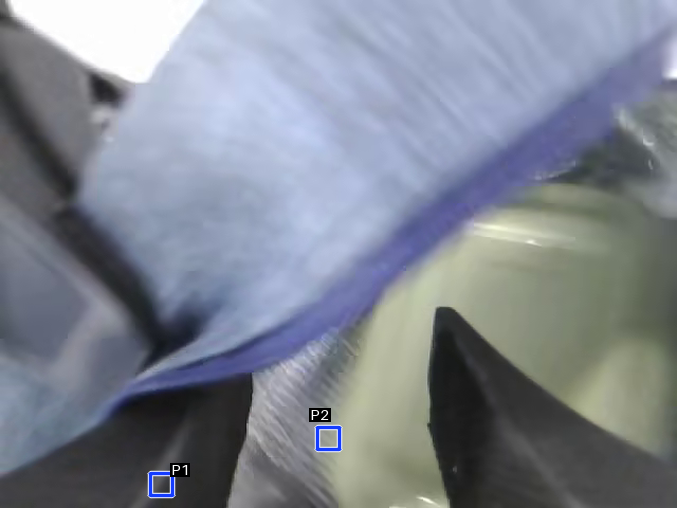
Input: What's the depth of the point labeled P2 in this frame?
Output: Around 28.6 cm.
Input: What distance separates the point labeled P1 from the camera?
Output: Around 6.3 cm.
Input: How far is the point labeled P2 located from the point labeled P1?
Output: Around 23.8 cm.
